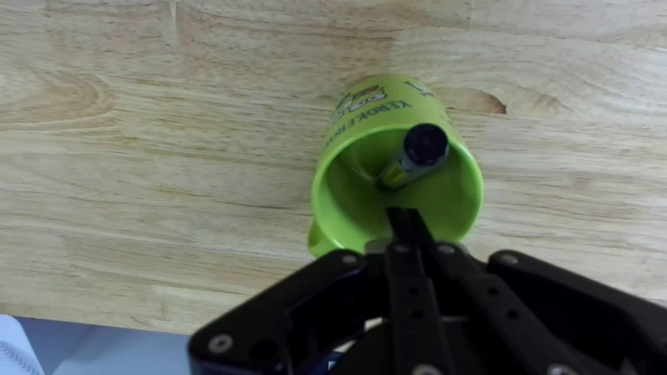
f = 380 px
- What's the distance from my viewpoint to the mug @ (391, 117)?
(A) 1.2 inches (B) 3.9 inches (C) 7.1 inches (D) 2.1 inches
- (C)
- Report the depth value at pixel (299, 278).
(A) 7.8 inches (B) 4.3 inches (C) 2.4 inches (D) 1.3 inches
- (B)
- dist pixel (506, 255) to pixel (473, 172)?
(A) 1.2 inches (B) 0.6 inches (C) 2.7 inches (D) 5.9 inches
- (C)
- Answer this for the image: pixel (580, 41) closer to the camera than pixel (473, 172)?
(A) No (B) Yes
- (A)
